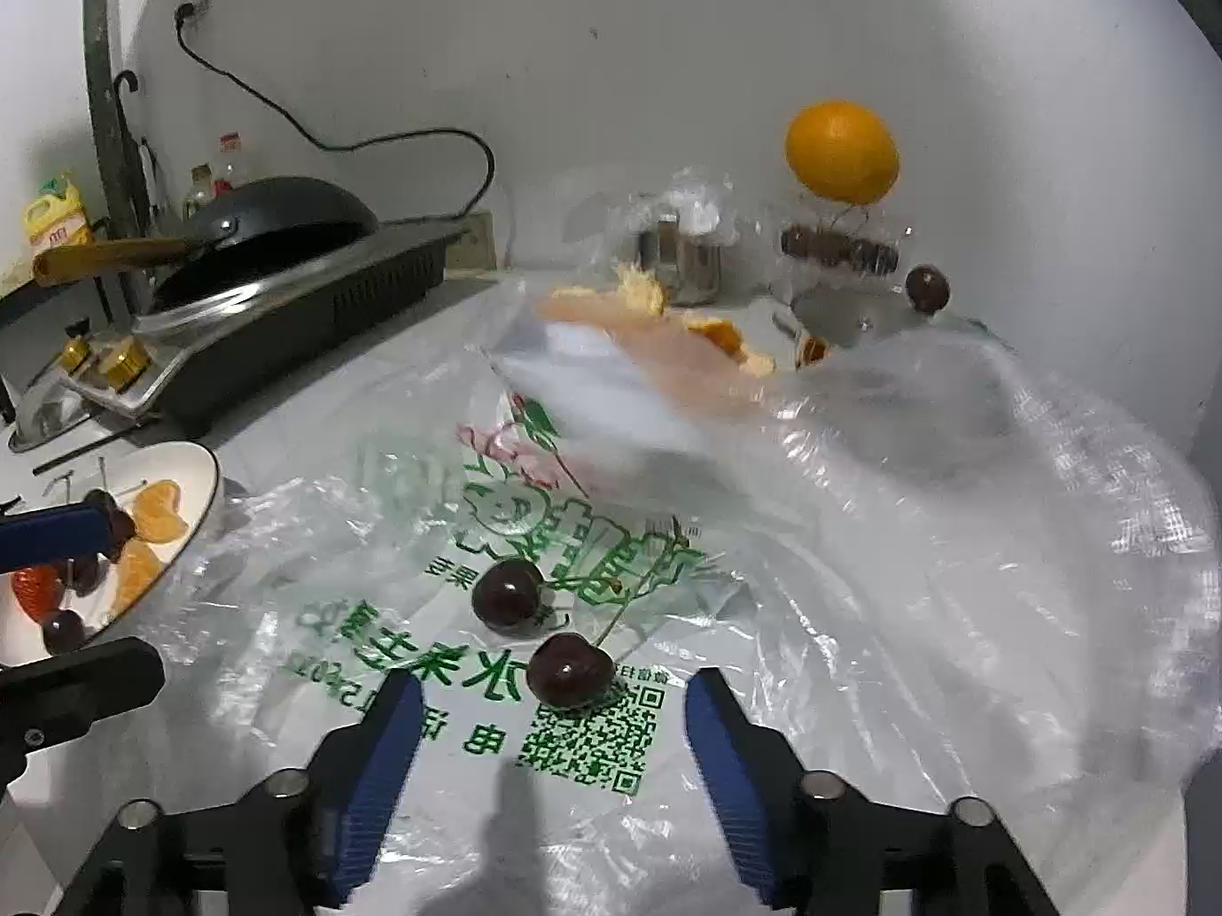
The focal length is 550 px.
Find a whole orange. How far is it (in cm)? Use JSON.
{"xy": [838, 147], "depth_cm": 28.6}
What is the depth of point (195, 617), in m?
0.195
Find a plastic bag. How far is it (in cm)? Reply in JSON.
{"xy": [932, 559], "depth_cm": 20.4}
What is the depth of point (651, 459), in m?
0.185
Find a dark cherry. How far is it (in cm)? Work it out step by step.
Pixel: (568, 671)
Edge pixels: (535, 651), (601, 696)
Apparent span = √((601 - 535)² + (696 - 651)²) = 80 px
Real span ≈ 2.6 cm
Depth = focal length × real span / apparent span = 550 × 2.6 / 80 = 17.9 cm
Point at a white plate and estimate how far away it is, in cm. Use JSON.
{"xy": [198, 479], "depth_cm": 27.1}
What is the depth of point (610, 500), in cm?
20.8
